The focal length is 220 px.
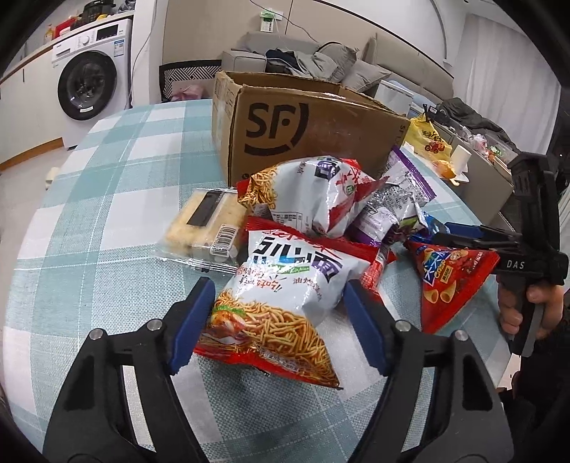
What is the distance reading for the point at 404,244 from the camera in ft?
0.766

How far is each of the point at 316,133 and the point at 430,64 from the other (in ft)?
13.150

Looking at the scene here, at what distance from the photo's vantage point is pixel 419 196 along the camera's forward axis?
0.711ft

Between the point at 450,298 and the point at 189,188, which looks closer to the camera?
the point at 450,298

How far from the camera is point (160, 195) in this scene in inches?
9.70

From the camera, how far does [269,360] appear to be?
3.61 inches

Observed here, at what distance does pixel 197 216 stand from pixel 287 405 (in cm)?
18.0

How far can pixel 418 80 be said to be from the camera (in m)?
2.381

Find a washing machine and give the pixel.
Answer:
(89,85)

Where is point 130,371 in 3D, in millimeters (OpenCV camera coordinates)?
(-112, 111, 107)

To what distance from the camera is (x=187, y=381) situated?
11.6cm

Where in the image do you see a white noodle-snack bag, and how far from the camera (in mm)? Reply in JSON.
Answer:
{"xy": [285, 288], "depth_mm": 107}

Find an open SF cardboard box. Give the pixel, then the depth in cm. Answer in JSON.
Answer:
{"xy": [306, 125], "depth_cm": 21.7}

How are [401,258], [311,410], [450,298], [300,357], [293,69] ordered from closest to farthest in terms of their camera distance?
1. [300,357]
2. [311,410]
3. [450,298]
4. [401,258]
5. [293,69]

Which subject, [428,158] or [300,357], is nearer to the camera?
[300,357]

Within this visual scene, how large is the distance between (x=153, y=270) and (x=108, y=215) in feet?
0.360

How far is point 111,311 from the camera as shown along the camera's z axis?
0.448 feet

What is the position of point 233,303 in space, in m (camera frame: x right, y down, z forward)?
(-0.021, 0.038, 0.097)

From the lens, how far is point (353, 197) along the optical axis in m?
0.171

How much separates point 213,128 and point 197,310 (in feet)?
1.096
